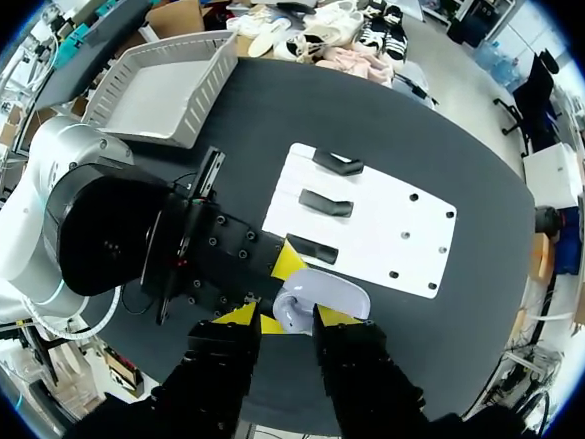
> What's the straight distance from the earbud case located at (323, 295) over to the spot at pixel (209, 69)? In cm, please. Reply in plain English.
The 3D distance between the earbud case located at (323, 295) and the spot at pixel (209, 69) comes to 33.2cm.
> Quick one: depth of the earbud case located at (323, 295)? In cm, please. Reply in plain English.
The distance from the camera to the earbud case located at (323, 295) is 10.2cm.
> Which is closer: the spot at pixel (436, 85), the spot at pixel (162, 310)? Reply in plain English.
Of the two, the spot at pixel (436, 85) and the spot at pixel (162, 310), the one nearest the camera is the spot at pixel (162, 310).
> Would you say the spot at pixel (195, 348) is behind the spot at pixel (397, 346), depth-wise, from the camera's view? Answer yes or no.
No
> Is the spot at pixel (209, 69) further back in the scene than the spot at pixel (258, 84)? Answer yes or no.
No
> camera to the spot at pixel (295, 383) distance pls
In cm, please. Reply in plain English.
The camera is separated from the spot at pixel (295, 383) by 27.5cm.
